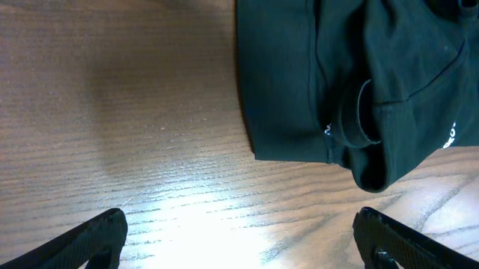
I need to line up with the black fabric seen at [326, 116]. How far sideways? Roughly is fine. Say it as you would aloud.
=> Right by seventy-one millimetres.
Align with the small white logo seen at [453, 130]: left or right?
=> Right.
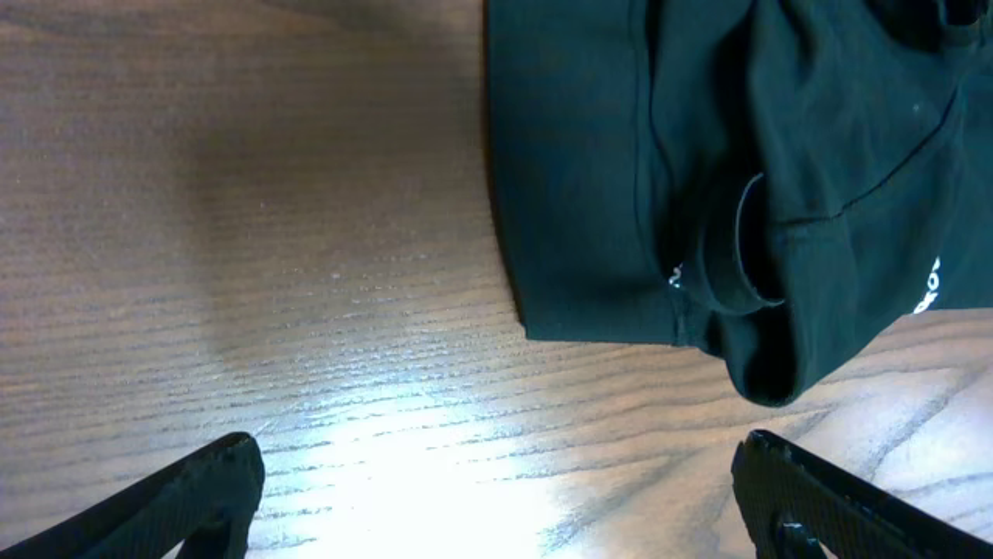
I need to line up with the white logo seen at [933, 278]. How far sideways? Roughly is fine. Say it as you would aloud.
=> Right by two hundred two millimetres.
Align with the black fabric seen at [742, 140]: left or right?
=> Right.
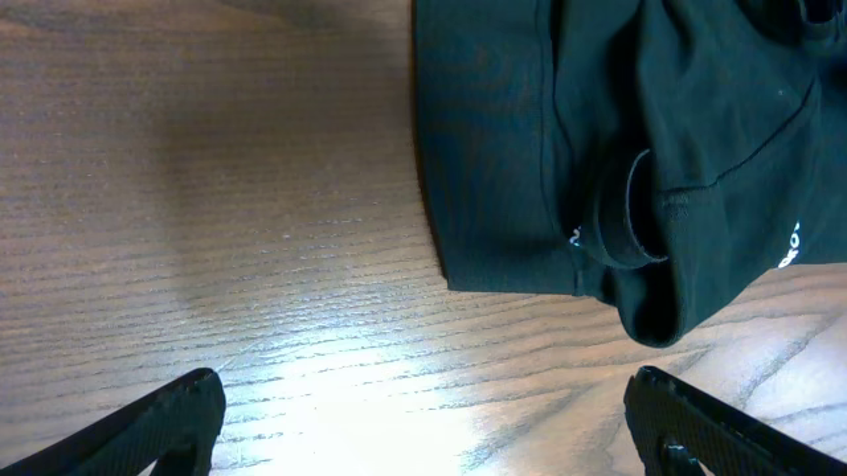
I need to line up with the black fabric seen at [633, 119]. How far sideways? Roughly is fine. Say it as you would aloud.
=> Right by one hundred millimetres.
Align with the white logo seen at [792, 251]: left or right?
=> Right.
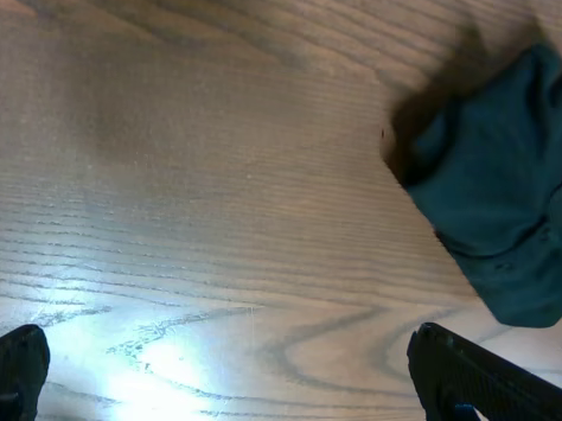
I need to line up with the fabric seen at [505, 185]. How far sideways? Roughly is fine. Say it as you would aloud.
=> Right by two hundred five millimetres.
